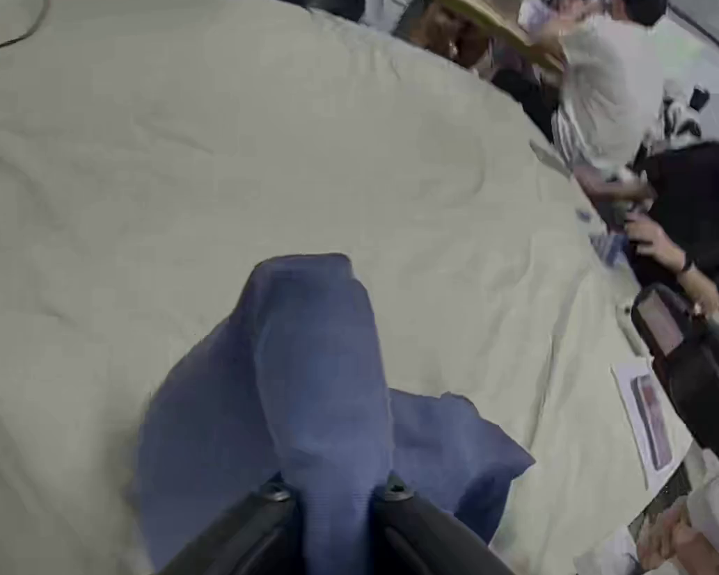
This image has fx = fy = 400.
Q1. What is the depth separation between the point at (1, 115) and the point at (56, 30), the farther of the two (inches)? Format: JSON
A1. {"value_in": 4.1}

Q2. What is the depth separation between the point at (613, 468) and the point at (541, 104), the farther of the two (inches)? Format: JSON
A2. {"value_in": 35.7}

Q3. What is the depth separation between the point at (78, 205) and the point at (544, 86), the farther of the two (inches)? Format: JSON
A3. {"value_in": 42.6}

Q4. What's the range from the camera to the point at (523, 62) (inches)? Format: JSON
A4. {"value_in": 55.2}

